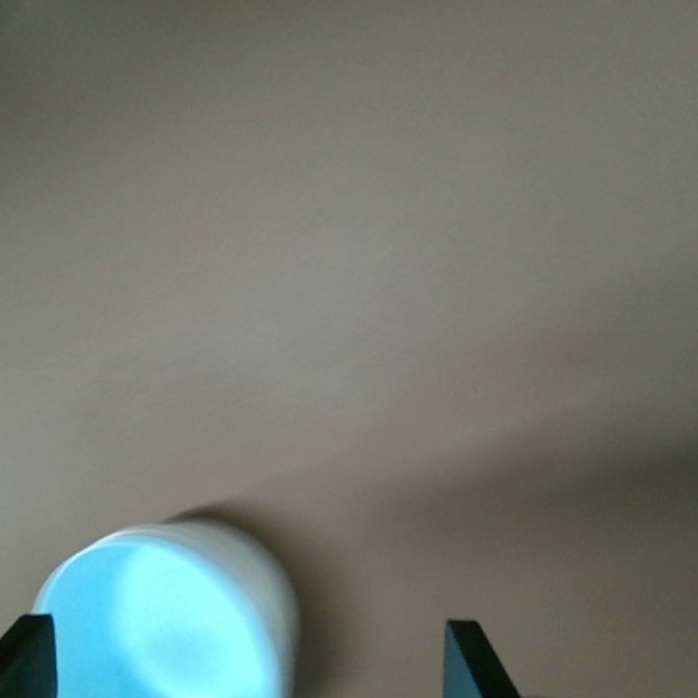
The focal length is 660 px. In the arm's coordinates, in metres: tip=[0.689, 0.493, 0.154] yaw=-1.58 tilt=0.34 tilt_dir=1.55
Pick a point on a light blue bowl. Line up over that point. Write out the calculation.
Light blue bowl: pixel (171, 615)
Spot straight below the gripper: (382, 484)
Error right in the picture ~ -0.101 m
Error up in the picture ~ -0.069 m
Picture right, in the arm's axes = (cos(yaw), sin(yaw)) = (cos(-1.58), sin(-1.58)) = (-0.009, -1.000)
Picture up, in the arm's axes = (-sin(yaw), cos(yaw)) = (1.000, -0.009)
Move = error right * picture right + error up * picture up = -0.101 * (-0.009, -1.000) + (-0.069) * (1.000, -0.009) = (-0.068, 0.102) m
New position = tip + move = (0.689, 0.493) + (-0.068, 0.102) = (0.621, 0.595) m
Length of the move = sqrt((-0.068)**2 + 0.102**2) = 0.123 m
Lined up before moving (within 0.02 m)? 0.123 >= 0.02, so no
